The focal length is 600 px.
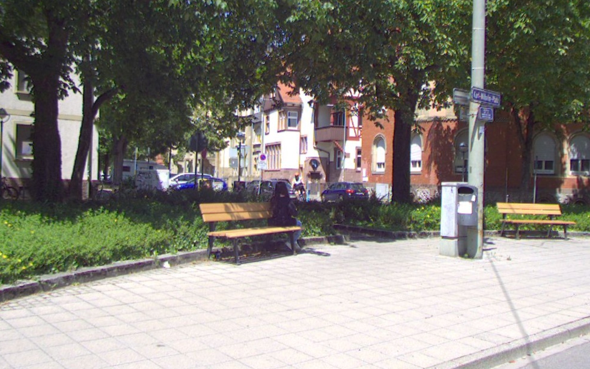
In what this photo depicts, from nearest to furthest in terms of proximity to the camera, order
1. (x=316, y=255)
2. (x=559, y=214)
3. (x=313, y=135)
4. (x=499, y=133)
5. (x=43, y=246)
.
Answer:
(x=43, y=246)
(x=316, y=255)
(x=559, y=214)
(x=499, y=133)
(x=313, y=135)

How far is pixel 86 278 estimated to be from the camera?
6733 mm

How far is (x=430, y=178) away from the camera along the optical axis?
37.2 m

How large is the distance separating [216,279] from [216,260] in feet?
4.82

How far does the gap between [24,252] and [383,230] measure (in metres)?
9.26

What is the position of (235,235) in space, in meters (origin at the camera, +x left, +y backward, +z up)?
(0.87, -8.58, -0.72)

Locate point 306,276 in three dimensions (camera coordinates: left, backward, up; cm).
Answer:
(-14, -799, -117)

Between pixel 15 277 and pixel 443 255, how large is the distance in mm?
7463

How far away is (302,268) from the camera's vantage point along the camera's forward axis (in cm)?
850

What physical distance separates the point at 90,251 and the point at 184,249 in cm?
179

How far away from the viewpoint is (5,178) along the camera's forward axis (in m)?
23.6

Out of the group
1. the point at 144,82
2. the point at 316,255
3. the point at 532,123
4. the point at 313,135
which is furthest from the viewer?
the point at 313,135

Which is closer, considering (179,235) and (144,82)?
(179,235)

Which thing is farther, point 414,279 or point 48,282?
point 414,279

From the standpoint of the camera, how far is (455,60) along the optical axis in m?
14.7

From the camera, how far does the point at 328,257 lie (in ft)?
31.6

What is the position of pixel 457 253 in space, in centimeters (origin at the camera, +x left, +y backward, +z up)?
(-295, -1118, -123)

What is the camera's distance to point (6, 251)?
19.8ft

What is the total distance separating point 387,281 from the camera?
800cm

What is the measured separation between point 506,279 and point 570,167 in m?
31.1

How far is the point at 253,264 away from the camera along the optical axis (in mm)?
8536

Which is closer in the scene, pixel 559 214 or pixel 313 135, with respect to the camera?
pixel 559 214

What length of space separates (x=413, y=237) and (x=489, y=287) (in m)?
5.61
